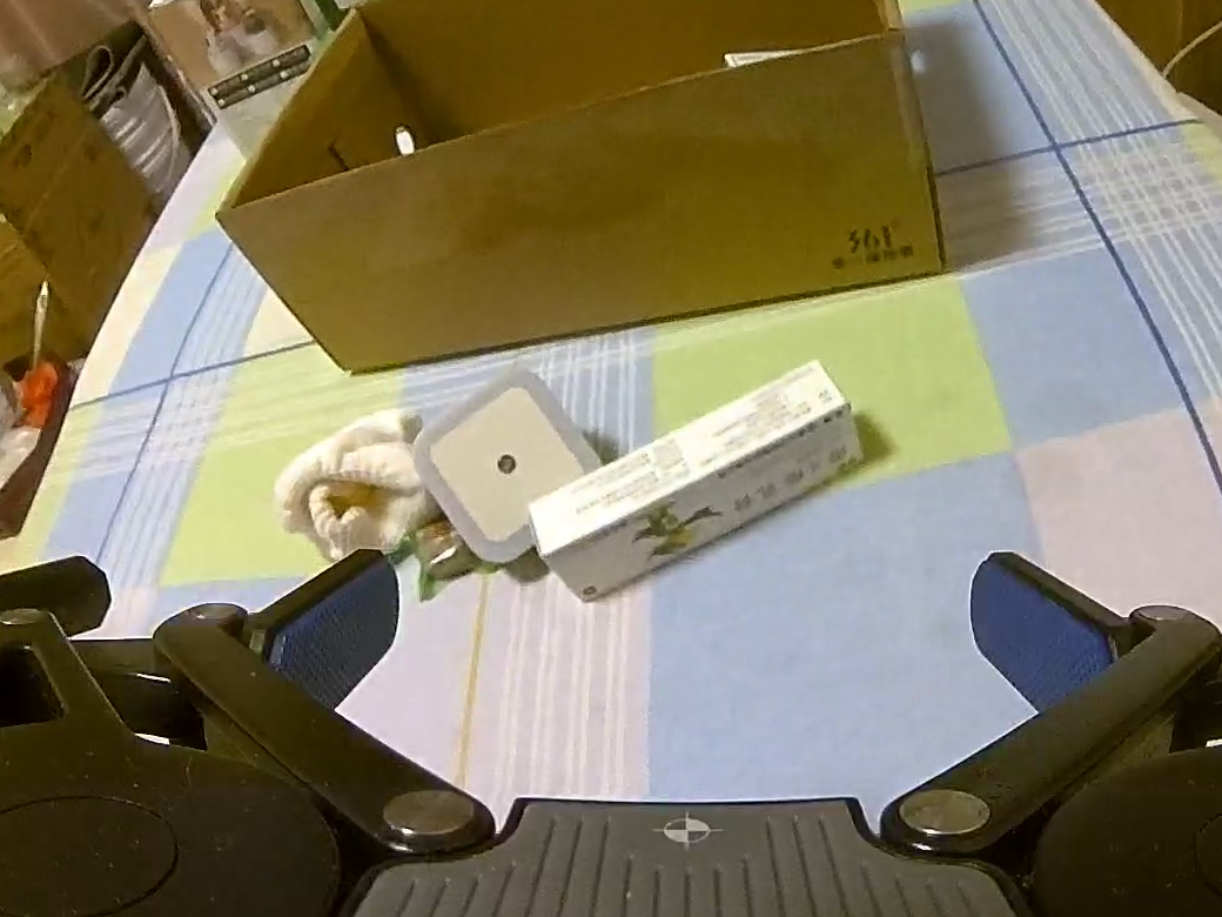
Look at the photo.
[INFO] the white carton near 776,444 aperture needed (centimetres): 4.5
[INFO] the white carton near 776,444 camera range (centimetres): 31.6
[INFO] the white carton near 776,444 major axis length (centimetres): 12.6
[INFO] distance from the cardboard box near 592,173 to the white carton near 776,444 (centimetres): 13.5
